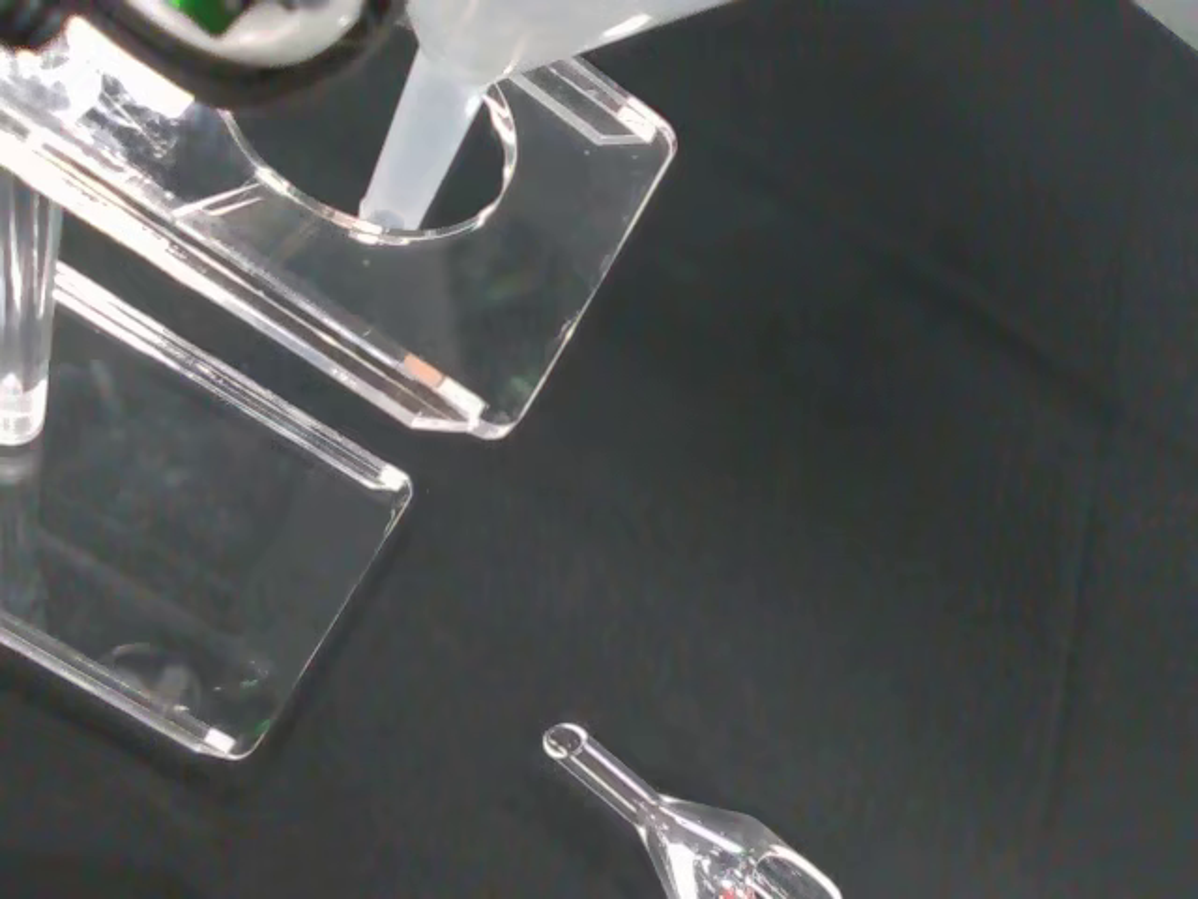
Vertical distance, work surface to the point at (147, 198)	17 centimetres
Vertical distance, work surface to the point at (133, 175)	17 centimetres
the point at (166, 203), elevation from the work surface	17 centimetres
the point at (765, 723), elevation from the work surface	0 centimetres
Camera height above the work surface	31 centimetres
